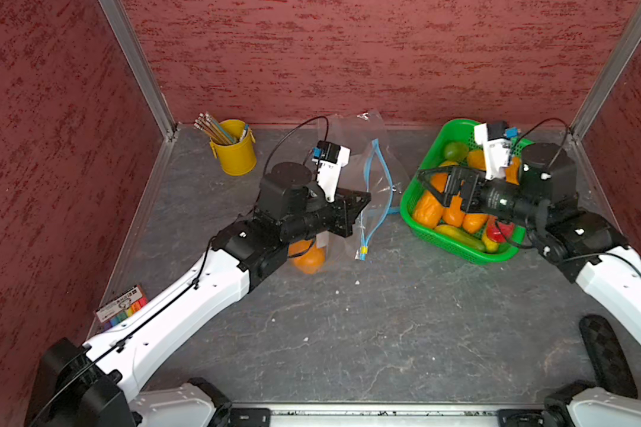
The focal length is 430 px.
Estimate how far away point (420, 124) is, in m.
1.253
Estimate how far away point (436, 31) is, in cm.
101.2
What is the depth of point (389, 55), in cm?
107.1
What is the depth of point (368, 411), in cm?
79.0
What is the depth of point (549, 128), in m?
1.246
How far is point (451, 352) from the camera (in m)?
0.847
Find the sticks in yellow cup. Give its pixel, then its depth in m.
(204, 121), 0.998 m
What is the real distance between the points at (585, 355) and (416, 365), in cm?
33.5
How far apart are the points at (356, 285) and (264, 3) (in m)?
0.659
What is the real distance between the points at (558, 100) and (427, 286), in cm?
65.7
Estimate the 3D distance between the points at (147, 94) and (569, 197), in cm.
104.4
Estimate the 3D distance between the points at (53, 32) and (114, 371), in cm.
67.1
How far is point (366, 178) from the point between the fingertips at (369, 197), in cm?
3.5
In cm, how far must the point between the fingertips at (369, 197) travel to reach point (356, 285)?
26.9
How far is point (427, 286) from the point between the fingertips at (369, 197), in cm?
30.3
